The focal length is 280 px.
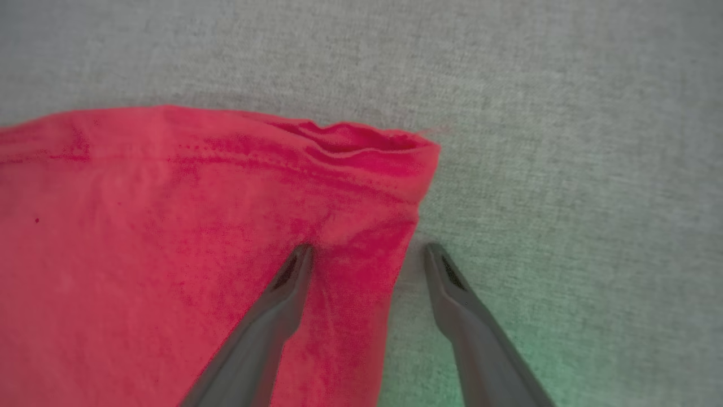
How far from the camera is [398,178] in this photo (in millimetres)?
90

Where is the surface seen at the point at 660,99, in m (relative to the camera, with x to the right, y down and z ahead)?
(0.095, -0.032, 0.084)

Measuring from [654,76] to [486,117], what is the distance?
0.05m

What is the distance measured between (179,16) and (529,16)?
0.13 meters

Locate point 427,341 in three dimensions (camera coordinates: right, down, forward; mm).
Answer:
(22, 46, 92)

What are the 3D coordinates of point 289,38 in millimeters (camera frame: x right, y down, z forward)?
(-25, -59, 99)

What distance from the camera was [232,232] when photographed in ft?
0.31

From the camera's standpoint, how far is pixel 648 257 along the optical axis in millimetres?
82

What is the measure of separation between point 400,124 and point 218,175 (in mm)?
65

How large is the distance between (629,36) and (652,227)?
61 mm

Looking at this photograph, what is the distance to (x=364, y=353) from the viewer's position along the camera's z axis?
92mm

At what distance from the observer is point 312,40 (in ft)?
0.32

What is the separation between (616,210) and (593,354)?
0.05m

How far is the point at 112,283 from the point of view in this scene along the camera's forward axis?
0.10 metres

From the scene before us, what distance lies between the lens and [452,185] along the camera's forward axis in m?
0.09

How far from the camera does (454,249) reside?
3.60 inches

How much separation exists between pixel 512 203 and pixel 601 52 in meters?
0.06

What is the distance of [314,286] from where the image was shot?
0.09 meters
